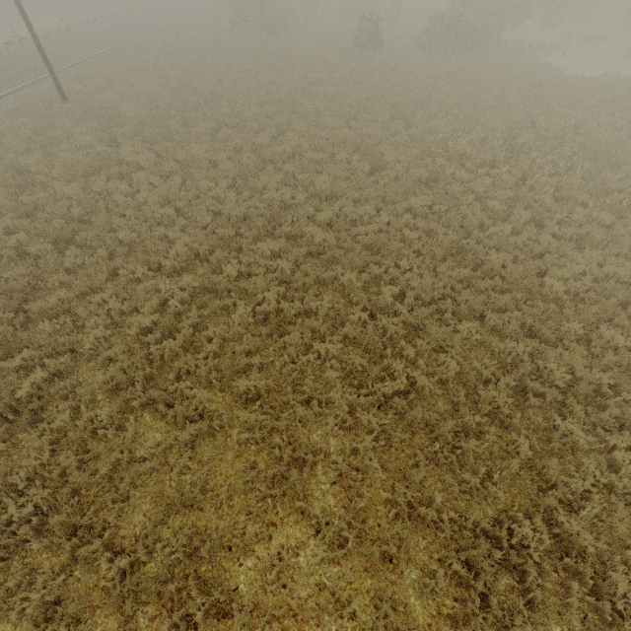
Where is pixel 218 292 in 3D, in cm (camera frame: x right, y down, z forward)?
(-269, -64, 873)

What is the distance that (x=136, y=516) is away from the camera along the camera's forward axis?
4879 mm

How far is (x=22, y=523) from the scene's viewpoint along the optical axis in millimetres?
4812

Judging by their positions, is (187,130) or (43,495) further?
(187,130)

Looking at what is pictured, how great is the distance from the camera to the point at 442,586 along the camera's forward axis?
4676 millimetres

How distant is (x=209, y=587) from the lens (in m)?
4.62

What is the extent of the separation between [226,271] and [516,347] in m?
7.30

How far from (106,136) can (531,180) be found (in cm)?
1849

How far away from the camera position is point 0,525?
16.0ft

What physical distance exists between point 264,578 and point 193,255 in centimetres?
766

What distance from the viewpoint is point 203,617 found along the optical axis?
4.29 meters

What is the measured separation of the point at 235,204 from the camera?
10906mm

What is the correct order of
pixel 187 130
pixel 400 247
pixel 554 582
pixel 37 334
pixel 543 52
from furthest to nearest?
1. pixel 543 52
2. pixel 187 130
3. pixel 400 247
4. pixel 37 334
5. pixel 554 582

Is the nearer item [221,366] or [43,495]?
[43,495]

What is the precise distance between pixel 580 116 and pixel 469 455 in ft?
68.9

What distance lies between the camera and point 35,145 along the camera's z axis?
1440cm

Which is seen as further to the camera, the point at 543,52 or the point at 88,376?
the point at 543,52

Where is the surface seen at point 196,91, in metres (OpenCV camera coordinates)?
(-7.71, -14.56, 20.48)

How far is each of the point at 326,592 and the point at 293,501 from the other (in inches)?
50.7

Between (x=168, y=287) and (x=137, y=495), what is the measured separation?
16.4 ft

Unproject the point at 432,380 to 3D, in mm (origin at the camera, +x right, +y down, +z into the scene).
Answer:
(2371, 1310, 6402)

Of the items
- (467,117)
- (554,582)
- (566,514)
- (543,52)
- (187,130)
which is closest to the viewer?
(554,582)

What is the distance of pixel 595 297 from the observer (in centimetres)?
829
